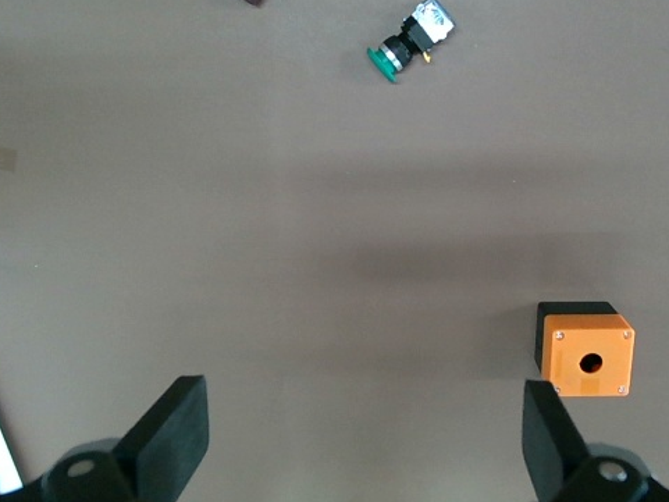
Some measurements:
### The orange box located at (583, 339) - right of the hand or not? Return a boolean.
true

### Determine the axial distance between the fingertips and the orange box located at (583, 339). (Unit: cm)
32.7

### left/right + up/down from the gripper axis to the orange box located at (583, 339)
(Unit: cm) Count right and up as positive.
[18.1, -11.5]

